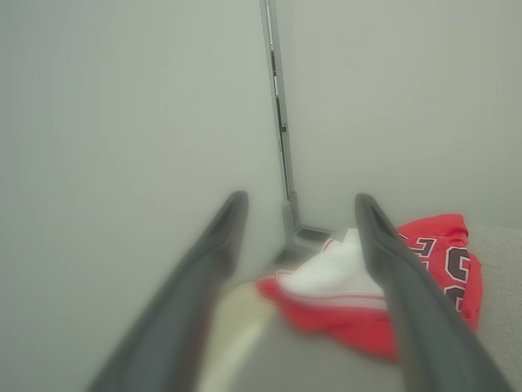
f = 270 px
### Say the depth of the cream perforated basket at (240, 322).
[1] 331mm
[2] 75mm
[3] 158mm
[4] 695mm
4

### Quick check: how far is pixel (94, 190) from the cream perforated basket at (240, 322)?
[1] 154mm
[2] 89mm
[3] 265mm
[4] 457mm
4

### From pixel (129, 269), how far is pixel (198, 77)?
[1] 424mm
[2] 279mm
1

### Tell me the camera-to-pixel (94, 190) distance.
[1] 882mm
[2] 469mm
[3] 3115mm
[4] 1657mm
2

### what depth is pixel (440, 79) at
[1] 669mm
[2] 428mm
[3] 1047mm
1

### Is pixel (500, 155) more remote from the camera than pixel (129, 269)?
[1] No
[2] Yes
2

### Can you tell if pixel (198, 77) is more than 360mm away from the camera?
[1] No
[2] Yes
2

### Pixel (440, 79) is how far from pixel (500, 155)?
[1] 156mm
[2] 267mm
2

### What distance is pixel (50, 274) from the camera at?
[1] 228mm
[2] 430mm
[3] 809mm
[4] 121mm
2

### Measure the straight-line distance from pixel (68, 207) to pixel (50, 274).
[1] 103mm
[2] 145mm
1

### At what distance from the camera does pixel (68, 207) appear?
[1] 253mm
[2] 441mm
2

